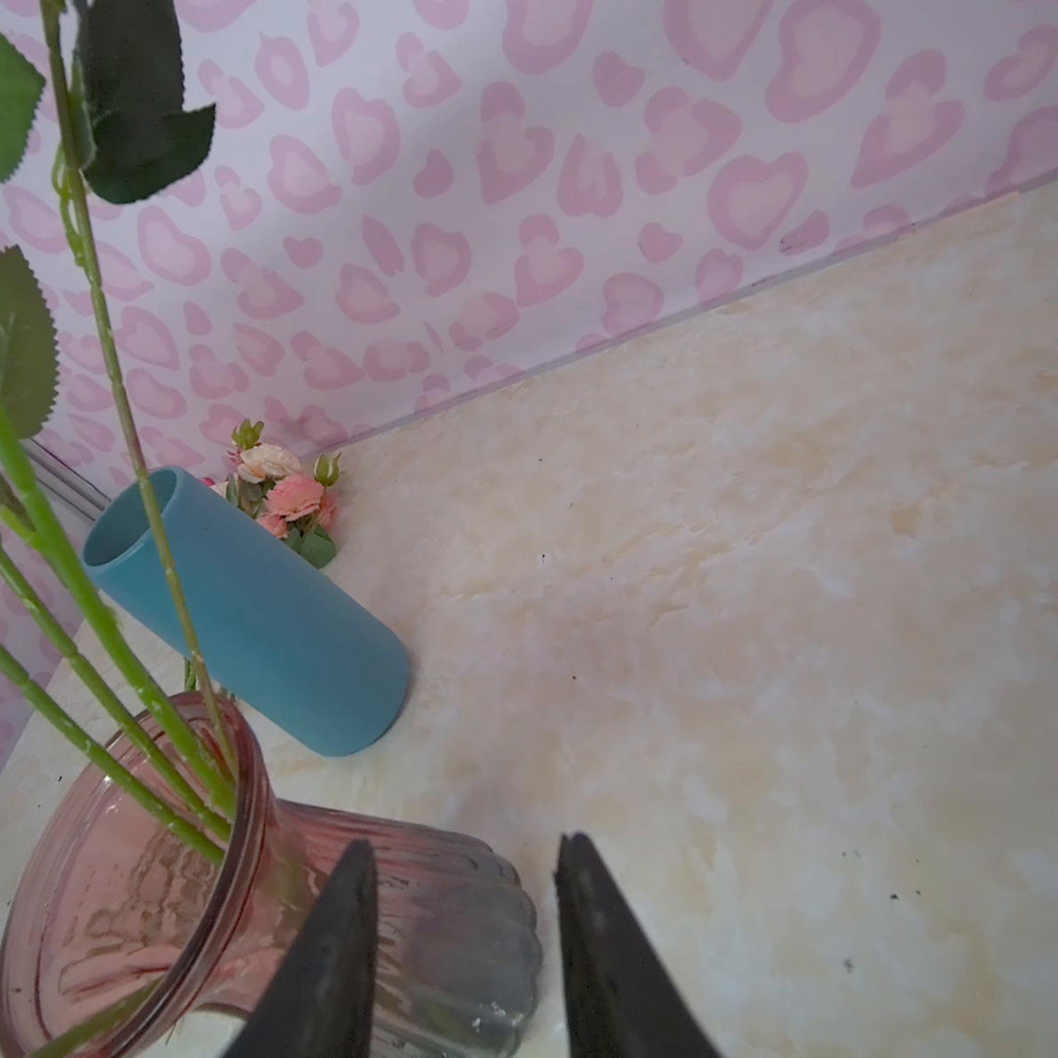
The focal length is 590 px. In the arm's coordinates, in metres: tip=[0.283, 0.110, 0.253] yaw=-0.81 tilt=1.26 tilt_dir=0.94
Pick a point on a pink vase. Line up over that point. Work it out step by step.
Pink vase: pixel (134, 879)
Spot straight below the gripper: (739, 1023)
Offset right in the picture: about -0.156 m
Offset up in the picture: about 0.030 m
Picture right, in the arm's axes = (cos(yaw), sin(yaw)) = (cos(-0.81), sin(-0.81)) = (0.689, -0.724)
Picture up, in the arm's axes = (-sin(yaw), cos(yaw)) = (0.724, 0.689)
Move = offset right * picture right + offset up * picture up = -0.156 * (0.689, -0.724) + 0.030 * (0.724, 0.689) = (-0.086, 0.134) m
New position = tip + move = (0.283, 0.110) + (-0.086, 0.134) = (0.197, 0.244) m
Distance to move = sqrt((-0.086)^2 + 0.134^2) = 0.159 m
Lined up before moving (within 0.02 m)? 0.159 >= 0.02, so no
